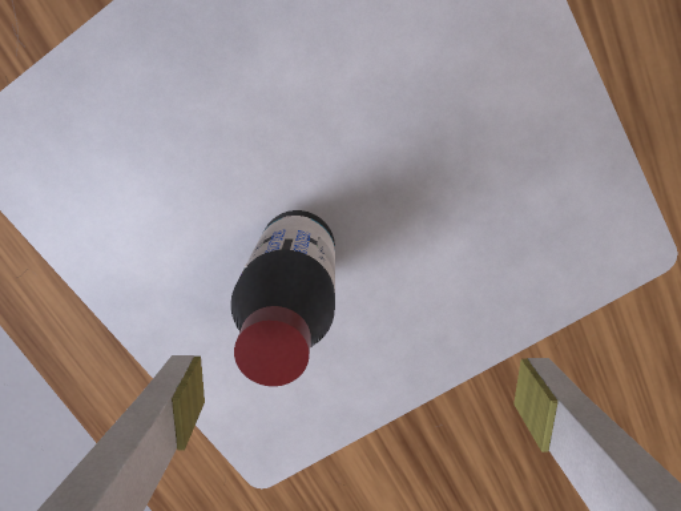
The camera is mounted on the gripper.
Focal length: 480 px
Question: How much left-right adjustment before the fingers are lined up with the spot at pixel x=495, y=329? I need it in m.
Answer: 0.108 meters right

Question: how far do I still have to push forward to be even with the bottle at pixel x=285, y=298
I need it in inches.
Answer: 2.0 inches

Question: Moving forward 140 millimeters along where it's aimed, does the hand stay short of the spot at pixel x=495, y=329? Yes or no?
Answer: yes

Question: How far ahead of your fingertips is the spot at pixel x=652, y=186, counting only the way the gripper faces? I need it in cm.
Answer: 17.3 centimeters

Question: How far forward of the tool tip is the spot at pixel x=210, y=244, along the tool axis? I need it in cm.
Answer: 17.3 centimeters

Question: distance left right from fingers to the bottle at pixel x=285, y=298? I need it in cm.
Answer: 3.0 centimeters left

